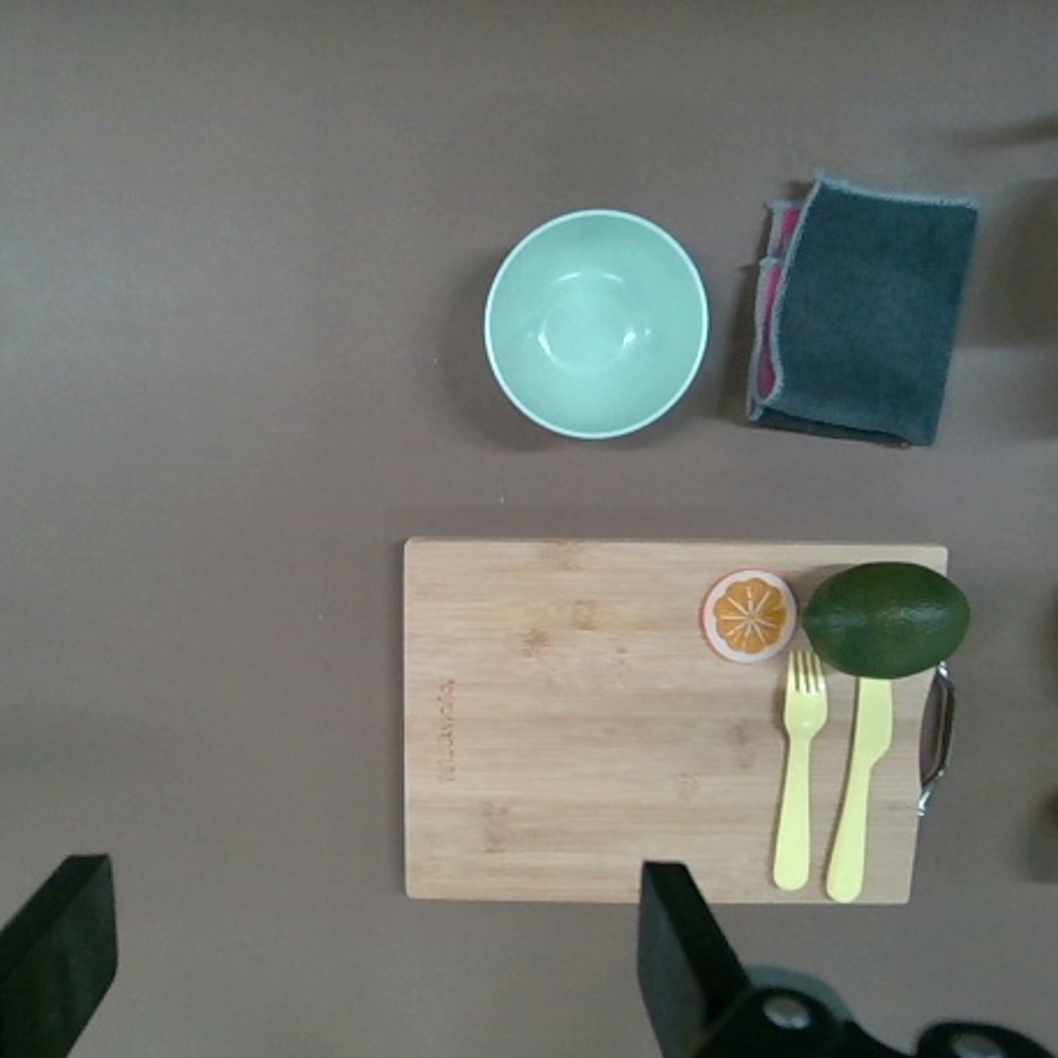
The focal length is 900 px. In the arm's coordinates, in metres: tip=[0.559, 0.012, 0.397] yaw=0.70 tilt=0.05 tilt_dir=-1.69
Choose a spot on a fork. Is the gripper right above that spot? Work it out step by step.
Fork: at (805, 703)
Spot straight below the gripper: (444, 559)
Error right in the image ≈ 0.221 m
Error up in the image ≈ -0.089 m
Image right, in the arm's axes = (cos(yaw), sin(yaw)) = (cos(0.70), sin(0.70)) = (0.765, 0.644)
Image up, in the arm's axes = (-sin(yaw), cos(yaw)) = (-0.644, 0.765)
Move = error right * image right + error up * image up = 0.221 * (0.765, 0.644) + (-0.089) * (-0.644, 0.765) = (0.226, 0.074) m
New position = tip + move = (0.559, 0.012) + (0.226, 0.074) = (0.785, 0.086) m
Length of the move = sqrt(0.226^2 + 0.074^2) = 0.238 m
Lined up (within 0.02 m)? 0.238 >= 0.02, so no
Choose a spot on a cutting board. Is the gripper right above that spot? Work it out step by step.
Cutting board: at (585, 744)
Spot straight below the gripper: (444, 559)
Error right in the image ≈ 0.088 m
Error up in the image ≈ -0.119 m
Image right, in the arm's axes = (cos(yaw), sin(yaw)) = (cos(0.70), sin(0.70)) = (0.765, 0.644)
Image up, in the arm's axes = (-sin(yaw), cos(yaw)) = (-0.644, 0.765)
Move = error right * image right + error up * image up = 0.088 * (0.765, 0.644) + (-0.119) * (-0.644, 0.765) = (0.144, -0.034) m
New position = tip + move = (0.559, 0.012) + (0.144, -0.034) = (0.703, -0.022) m
Length of the move = sqrt(0.144^2 + (-0.034)^2) = 0.148 m
Lined up (within 0.02 m)? 0.148 >= 0.02, so no
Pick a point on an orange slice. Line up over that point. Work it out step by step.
Orange slice: at (749, 613)
Spot straight below the gripper: (444, 559)
Error right in the image ≈ 0.185 m
Error up in the image ≈ -0.033 m
Image right, in the arm's axes = (cos(yaw), sin(yaw)) = (cos(0.70), sin(0.70)) = (0.765, 0.644)
Image up, in the arm's axes = (-sin(yaw), cos(yaw)) = (-0.644, 0.765)
Move = error right * image right + error up * image up = 0.185 * (0.765, 0.644) + (-0.033) * (-0.644, 0.765) = (0.163, 0.094) m
New position = tip + move = (0.559, 0.012) + (0.163, 0.094) = (0.722, 0.106) m
Length of the move = sqrt(0.163^2 + 0.094^2) = 0.188 m
Lined up to begin with (within 0.02 m)? 0.188 >= 0.02, so no
